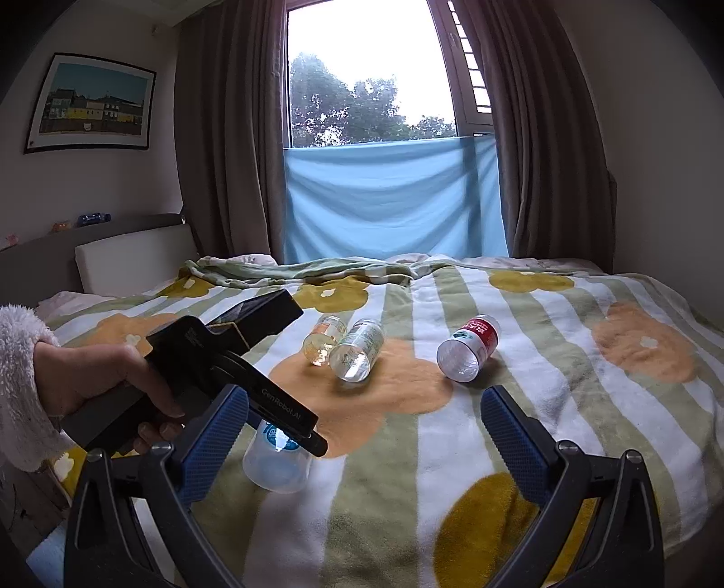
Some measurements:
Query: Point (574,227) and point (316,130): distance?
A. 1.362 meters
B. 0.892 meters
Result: A
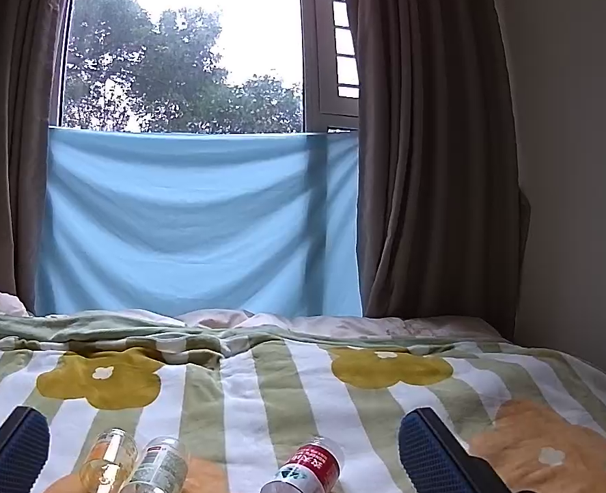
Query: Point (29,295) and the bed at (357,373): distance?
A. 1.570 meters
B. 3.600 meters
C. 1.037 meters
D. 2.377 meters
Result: C
